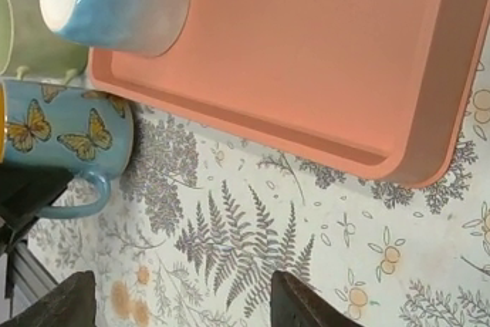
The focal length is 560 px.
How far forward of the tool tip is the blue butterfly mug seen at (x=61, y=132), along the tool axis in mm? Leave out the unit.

272

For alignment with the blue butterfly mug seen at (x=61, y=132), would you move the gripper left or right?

left

